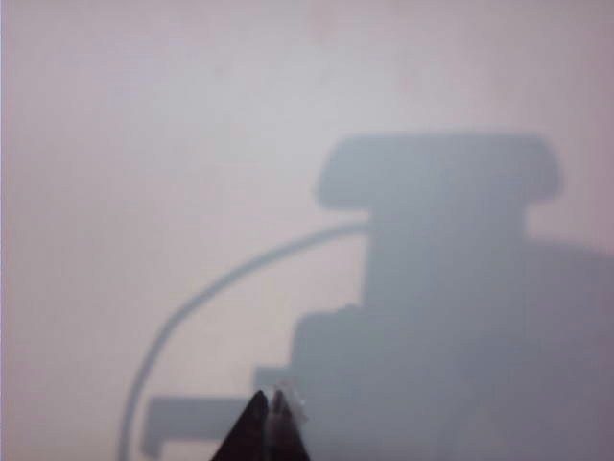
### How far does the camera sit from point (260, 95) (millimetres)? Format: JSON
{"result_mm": 165}

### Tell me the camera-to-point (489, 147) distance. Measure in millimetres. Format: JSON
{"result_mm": 160}

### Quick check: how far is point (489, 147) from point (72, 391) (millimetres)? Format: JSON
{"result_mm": 176}

